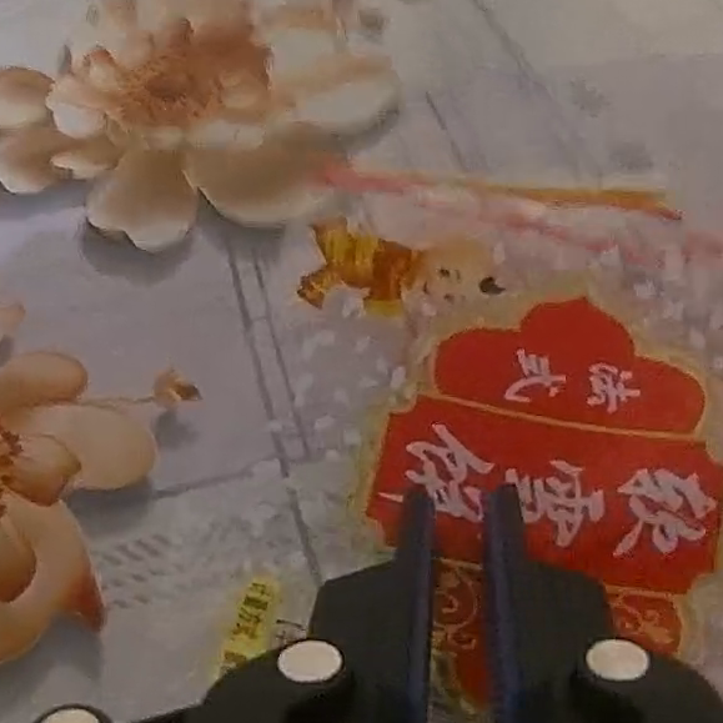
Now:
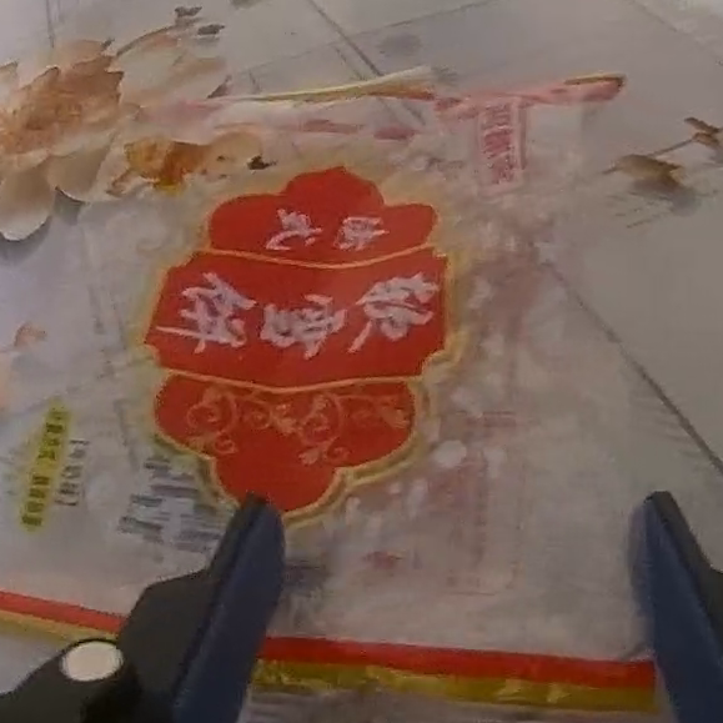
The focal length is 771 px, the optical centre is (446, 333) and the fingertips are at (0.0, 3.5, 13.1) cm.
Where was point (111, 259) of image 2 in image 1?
[277, 313]
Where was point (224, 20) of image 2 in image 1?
[387, 11]
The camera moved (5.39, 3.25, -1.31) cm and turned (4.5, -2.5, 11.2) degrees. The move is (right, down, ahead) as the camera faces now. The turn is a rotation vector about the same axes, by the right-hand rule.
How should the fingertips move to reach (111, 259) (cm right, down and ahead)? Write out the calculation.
Match in image 1: (277, 313)
Lens distortion: too large to triangulate
Estimated depth ~ 17.8 cm
Right of the camera ~ -8.3 cm
Down from the camera ~ -1.8 cm
Offset = (right, down, depth) - fingertips = (-8.3, -1.8, 17.8) - (0.0, 3.5, 13.1) = (-8.3, -5.3, 4.7) cm
Is that point where the fingertips would close? no
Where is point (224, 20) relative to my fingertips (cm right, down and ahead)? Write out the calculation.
Match in image 1: (387, 11)
Lens distortion: too large to triangulate
Estimated depth ~ 25.7 cm
Right of the camera ~ -8.1 cm
Down from the camera ~ -11.4 cm
Offset = (right, down, depth) - fingertips = (-8.1, -11.4, 25.7) - (0.0, 3.5, 13.1) = (-8.1, -14.9, 12.6) cm
Is that point where the fingertips would close? no
